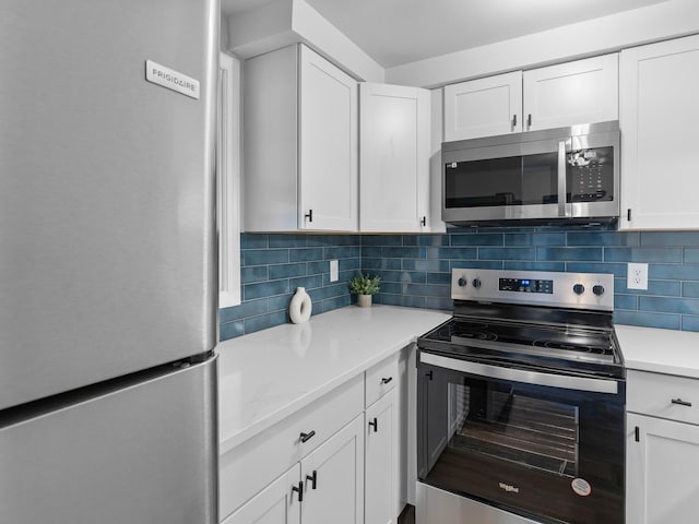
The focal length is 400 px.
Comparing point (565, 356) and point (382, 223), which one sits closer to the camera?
point (565, 356)

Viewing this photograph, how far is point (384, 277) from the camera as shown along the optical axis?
2742mm

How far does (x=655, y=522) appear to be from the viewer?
1487 mm

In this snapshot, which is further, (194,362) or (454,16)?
(454,16)

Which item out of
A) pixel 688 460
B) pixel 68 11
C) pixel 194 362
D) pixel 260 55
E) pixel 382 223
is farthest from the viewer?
pixel 382 223

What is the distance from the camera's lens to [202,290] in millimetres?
568

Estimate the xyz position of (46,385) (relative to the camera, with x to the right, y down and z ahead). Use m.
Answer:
(-0.30, 0.12, 0.40)

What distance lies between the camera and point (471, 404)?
5.69 feet

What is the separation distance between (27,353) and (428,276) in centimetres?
233

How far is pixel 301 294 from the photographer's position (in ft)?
7.10

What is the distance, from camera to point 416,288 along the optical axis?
2627 millimetres

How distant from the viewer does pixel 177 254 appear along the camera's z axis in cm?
53

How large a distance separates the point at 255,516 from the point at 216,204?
871 millimetres

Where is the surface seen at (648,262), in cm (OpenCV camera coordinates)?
(148, 0, 199)

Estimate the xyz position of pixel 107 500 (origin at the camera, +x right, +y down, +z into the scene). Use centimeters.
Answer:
(-28, 27, 46)

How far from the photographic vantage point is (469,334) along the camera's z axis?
201 centimetres

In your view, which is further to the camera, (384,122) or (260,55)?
(384,122)

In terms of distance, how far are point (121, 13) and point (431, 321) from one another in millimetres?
1988

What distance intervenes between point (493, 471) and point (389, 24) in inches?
80.7

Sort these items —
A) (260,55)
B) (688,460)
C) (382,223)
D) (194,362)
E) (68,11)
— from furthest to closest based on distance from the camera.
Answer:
(382,223) > (260,55) > (688,460) > (194,362) > (68,11)

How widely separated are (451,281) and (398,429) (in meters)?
0.99

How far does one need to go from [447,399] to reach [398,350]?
30 centimetres

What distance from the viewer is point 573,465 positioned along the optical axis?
1.55 meters
